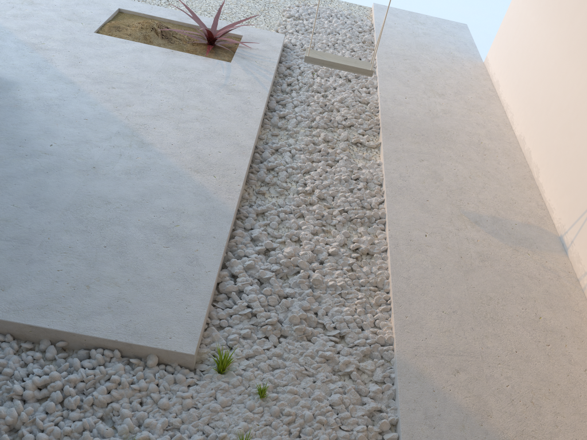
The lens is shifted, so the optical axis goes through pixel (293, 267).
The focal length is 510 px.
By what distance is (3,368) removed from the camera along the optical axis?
1.85m

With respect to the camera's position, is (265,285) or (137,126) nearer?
(265,285)

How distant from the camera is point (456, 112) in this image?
13.2 ft

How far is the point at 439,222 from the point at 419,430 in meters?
1.37

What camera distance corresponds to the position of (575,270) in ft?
9.28

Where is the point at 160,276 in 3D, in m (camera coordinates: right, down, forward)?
(-0.57, 0.04, 2.19)

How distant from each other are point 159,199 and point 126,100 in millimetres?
986

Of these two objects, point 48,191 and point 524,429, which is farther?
point 48,191

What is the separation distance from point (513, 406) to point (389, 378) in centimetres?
53

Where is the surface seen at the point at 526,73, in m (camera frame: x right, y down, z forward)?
(1.81, -1.51, 3.93)

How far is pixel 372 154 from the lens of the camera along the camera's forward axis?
343 centimetres

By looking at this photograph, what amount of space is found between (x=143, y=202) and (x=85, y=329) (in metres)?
0.80

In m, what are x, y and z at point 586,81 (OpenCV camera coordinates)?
(1.79, -1.13, 3.08)

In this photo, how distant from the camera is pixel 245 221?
8.78 feet

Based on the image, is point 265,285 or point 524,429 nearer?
point 524,429

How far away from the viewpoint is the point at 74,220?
91.8 inches

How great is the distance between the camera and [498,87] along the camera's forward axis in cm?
442

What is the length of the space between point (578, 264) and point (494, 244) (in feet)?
1.50

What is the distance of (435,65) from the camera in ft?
15.2

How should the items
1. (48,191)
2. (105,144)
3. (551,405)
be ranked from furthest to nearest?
(105,144), (48,191), (551,405)

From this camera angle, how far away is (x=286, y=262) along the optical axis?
96.7 inches

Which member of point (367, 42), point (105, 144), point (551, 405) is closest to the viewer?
point (551, 405)

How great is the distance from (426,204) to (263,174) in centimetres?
99
